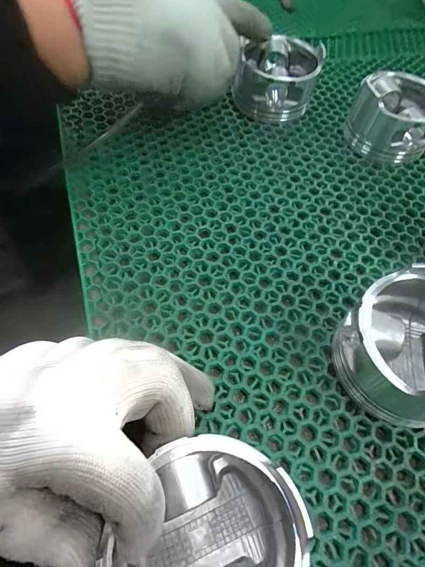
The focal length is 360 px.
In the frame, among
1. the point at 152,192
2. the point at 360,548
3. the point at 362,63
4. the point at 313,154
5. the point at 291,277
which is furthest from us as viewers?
the point at 362,63

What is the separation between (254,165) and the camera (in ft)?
1.04

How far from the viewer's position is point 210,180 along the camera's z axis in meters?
0.30

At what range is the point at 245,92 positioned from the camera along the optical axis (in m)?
0.34

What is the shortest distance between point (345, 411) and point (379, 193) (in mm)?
194

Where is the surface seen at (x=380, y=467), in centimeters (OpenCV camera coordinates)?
(9.4, 10.2, 19.8)

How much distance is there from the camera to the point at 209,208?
0.939 ft

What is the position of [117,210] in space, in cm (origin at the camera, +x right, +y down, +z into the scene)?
(-7.4, -5.7, 27.8)

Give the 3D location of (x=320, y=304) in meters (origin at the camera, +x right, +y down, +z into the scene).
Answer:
(0.075, 0.015, 0.247)

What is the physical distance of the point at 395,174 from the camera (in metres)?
0.32

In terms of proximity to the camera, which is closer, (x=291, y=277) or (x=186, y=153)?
(x=291, y=277)

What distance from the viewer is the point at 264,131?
1.120ft

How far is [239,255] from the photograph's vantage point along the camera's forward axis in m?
0.26

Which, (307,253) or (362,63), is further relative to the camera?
(362,63)

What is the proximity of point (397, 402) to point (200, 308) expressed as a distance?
0.421 feet

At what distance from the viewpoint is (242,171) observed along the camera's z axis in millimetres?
311

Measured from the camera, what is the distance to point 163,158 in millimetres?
310

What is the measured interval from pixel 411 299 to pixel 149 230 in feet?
0.62

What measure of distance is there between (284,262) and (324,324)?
0.177 feet

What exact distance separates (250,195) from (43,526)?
0.822 ft

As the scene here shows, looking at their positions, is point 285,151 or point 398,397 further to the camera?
point 285,151

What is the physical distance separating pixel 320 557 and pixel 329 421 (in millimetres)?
65

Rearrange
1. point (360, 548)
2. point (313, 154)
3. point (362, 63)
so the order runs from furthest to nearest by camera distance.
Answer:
point (362, 63)
point (313, 154)
point (360, 548)
